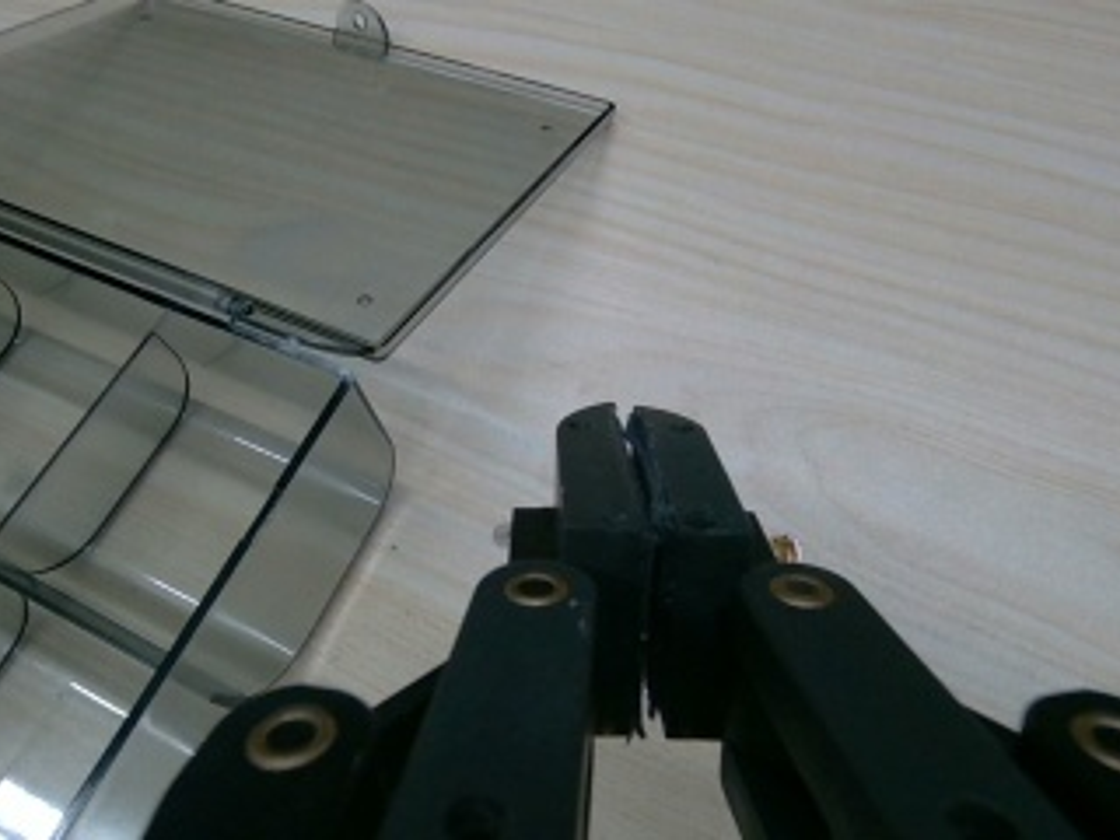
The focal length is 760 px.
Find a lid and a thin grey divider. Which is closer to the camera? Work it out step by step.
Lid: at (267, 173), depth ≈ 22.7 cm
Thin grey divider: at (50, 526), depth ≈ 17.9 cm
Depths: 17.9 < 22.7
Closer: thin grey divider
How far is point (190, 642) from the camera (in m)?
0.12
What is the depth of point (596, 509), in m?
0.08
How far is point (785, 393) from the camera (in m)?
0.18
